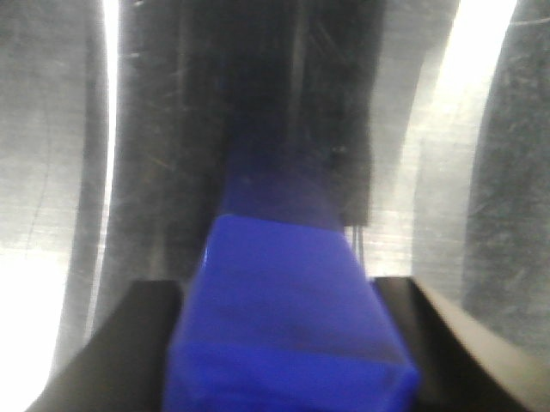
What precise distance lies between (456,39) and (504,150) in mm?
41

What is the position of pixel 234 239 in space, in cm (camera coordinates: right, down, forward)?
(-1.1, 1.3, 11.6)

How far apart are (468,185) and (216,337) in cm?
10.8

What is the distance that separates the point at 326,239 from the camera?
127 millimetres

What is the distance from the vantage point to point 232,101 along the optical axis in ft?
0.435

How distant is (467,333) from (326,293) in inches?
1.09

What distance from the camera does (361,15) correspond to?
0.128 m

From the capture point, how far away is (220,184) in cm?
13.9

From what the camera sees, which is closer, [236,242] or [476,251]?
[236,242]

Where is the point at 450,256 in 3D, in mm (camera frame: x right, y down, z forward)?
(61, 23, 150)

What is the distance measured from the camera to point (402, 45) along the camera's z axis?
0.129 meters

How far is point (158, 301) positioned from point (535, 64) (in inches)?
5.14

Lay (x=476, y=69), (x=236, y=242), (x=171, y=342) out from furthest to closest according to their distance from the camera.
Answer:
(x=476, y=69) > (x=236, y=242) > (x=171, y=342)

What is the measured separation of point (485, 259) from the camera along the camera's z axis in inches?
6.10

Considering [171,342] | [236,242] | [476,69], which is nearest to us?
[171,342]

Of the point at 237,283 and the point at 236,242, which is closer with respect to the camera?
the point at 237,283

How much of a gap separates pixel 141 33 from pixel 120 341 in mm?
88

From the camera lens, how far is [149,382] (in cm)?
7.0

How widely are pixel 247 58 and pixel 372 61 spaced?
0.038 meters

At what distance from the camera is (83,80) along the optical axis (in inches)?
5.06

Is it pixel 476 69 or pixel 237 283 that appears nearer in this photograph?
pixel 237 283

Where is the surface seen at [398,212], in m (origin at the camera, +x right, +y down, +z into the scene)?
(0.041, 0.007, 0.144)

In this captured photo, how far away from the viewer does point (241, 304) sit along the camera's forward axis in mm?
82
